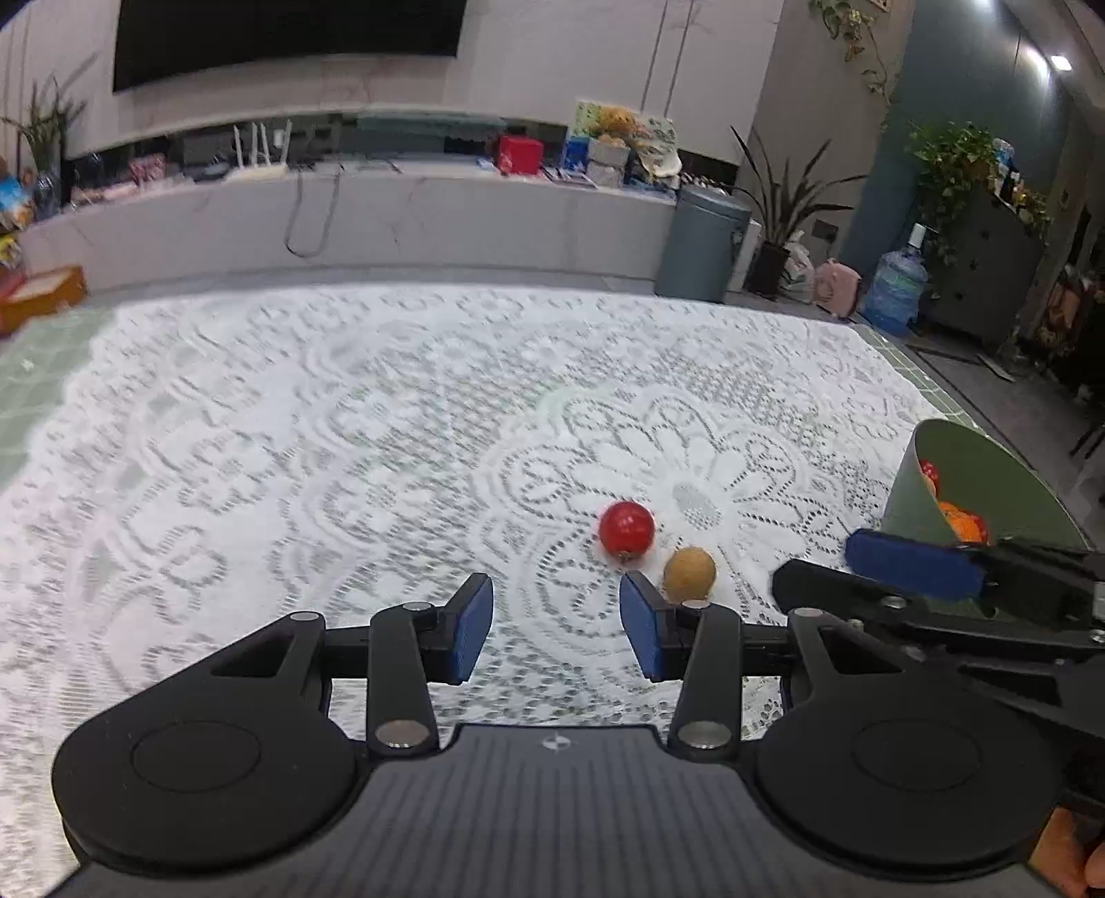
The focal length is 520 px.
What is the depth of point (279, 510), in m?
0.237
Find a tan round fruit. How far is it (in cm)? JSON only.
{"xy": [688, 572], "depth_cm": 23.3}
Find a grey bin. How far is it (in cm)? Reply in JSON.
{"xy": [708, 222], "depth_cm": 145.0}
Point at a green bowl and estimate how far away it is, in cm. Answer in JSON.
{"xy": [984, 478], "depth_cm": 29.3}
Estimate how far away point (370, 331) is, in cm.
38.6
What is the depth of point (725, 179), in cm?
182.0
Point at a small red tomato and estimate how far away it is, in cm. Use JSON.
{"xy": [627, 528], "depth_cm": 24.6}
